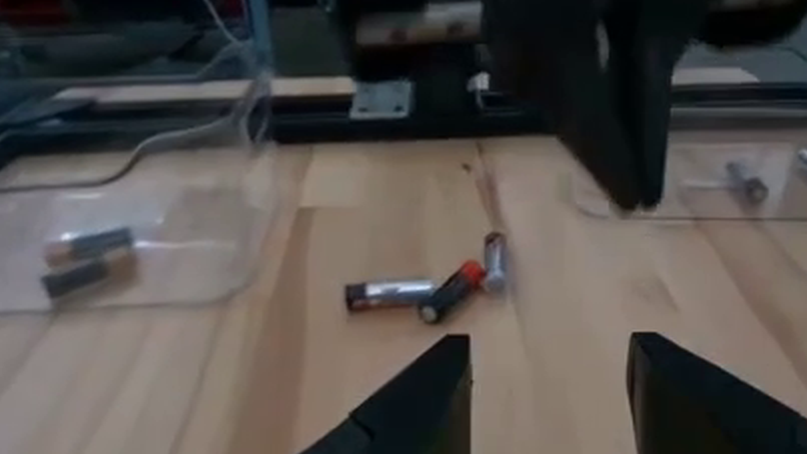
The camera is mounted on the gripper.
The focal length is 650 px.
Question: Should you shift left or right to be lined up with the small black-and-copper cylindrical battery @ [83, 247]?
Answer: left

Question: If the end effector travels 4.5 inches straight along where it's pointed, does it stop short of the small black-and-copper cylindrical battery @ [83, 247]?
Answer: yes

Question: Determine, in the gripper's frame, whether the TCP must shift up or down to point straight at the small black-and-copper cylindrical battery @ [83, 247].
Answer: down

